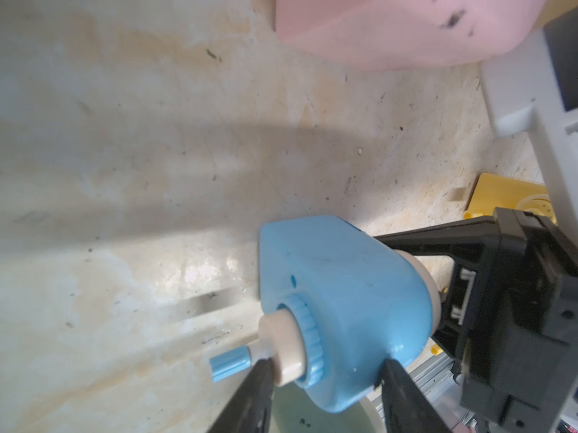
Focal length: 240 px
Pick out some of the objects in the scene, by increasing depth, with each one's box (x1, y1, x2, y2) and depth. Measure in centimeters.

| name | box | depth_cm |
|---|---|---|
| pink plastic container | [276, 0, 545, 70] | 8.0 |
| yellow plastic object | [463, 173, 557, 224] | 23.6 |

